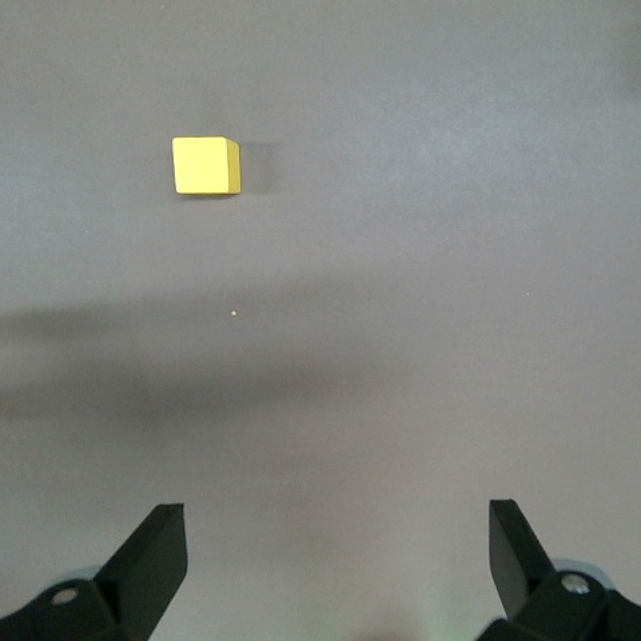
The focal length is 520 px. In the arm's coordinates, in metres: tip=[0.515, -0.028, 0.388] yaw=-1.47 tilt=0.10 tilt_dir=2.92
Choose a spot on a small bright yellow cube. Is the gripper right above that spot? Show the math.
Small bright yellow cube: pixel (206, 163)
Where the gripper would land: (368, 302)
Offset right in the image ≈ -0.145 m
Offset up in the image ≈ 0.139 m
Image right, in the arm's axes = (cos(yaw), sin(yaw)) = (cos(-1.47), sin(-1.47)) = (0.101, -0.995)
Image up, in the arm's axes = (-sin(yaw), cos(yaw)) = (0.995, 0.101)
Move = offset right × image right + offset up × image up = -0.145 × (0.101, -0.995) + 0.139 × (0.995, 0.101) = (0.124, 0.158) m
Goal = tip + move = (0.515, -0.028) + (0.124, 0.158) = (0.639, 0.130) m
Length of the move = √(0.124² + 0.158²) = 0.201 m
Lined up (within 0.02 m)? 0.201 ≥ 0.02, so no
